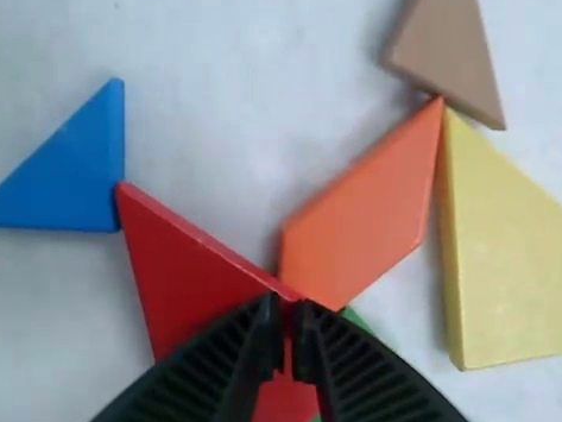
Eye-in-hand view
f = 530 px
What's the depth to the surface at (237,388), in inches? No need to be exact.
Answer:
4 inches
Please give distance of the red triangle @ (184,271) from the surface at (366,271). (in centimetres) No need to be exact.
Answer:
4 centimetres
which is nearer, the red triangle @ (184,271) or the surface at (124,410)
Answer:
the surface at (124,410)
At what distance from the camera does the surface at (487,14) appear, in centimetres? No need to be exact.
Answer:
12 centimetres
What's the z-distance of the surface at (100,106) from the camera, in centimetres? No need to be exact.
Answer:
11 centimetres
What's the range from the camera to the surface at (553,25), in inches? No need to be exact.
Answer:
5 inches
